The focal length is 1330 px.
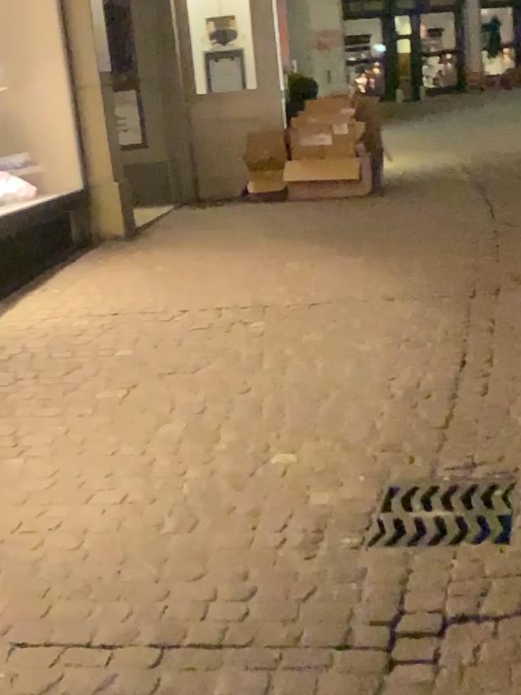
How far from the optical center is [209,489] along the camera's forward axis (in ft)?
12.5

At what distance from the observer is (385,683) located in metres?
2.63

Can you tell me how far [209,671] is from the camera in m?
2.75

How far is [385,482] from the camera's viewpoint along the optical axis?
371 cm

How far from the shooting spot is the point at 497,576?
119 inches
